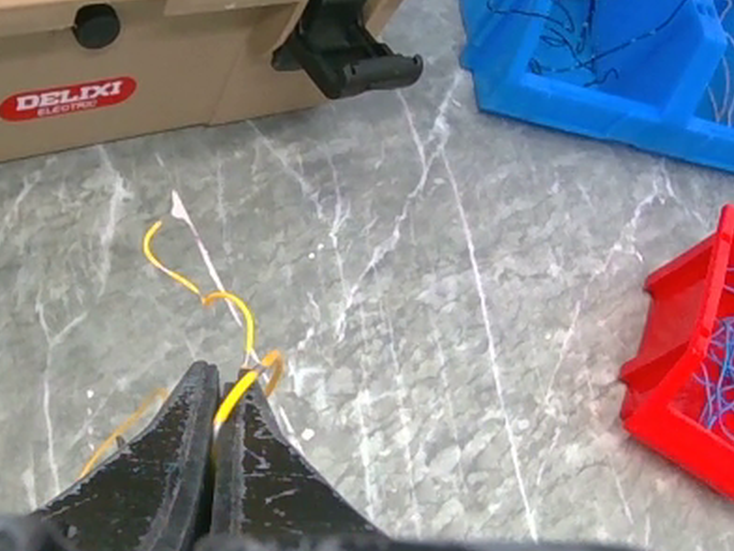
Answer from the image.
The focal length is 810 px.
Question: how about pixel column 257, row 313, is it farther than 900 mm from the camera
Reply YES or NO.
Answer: NO

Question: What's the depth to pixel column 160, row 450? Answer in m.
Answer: 0.098 m

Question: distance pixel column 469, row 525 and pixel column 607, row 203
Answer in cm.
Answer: 30.8 cm

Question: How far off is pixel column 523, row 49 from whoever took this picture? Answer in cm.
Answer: 60.3 cm

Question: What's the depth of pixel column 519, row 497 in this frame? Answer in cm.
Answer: 51.6 cm

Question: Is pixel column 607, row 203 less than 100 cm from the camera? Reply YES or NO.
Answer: YES

